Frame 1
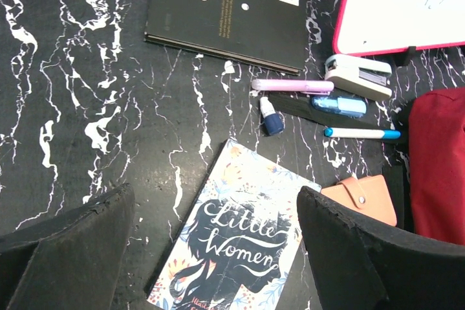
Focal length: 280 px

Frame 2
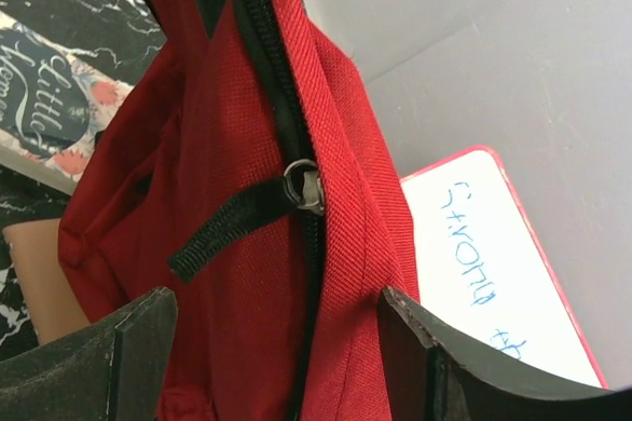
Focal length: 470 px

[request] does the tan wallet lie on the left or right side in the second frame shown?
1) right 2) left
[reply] 2
